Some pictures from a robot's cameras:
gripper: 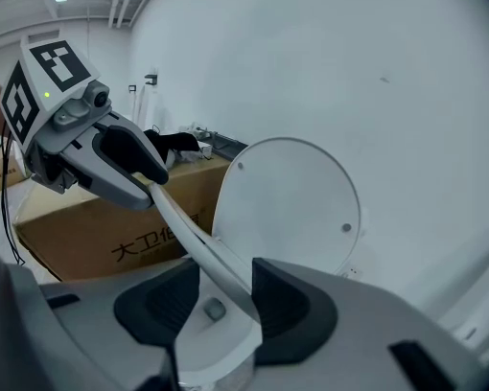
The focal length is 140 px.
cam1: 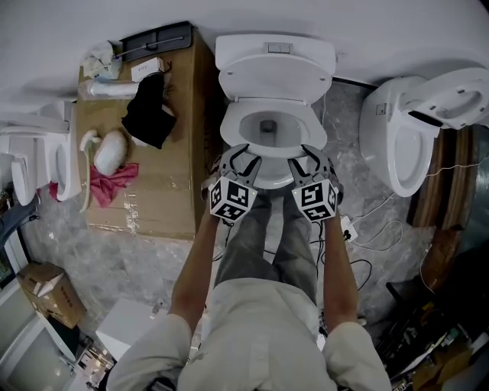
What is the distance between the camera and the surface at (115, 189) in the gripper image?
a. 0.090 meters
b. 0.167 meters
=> a. 0.090 meters
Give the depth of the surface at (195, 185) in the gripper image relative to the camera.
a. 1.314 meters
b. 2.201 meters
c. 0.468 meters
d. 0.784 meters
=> c. 0.468 meters
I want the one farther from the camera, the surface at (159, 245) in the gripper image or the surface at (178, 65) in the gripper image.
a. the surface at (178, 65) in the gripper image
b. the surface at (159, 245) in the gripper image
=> a. the surface at (178, 65) in the gripper image
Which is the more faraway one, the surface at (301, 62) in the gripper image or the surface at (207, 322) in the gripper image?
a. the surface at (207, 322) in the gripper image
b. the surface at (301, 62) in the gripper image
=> a. the surface at (207, 322) in the gripper image
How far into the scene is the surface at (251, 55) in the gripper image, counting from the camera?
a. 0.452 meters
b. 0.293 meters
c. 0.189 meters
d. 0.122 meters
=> a. 0.452 meters
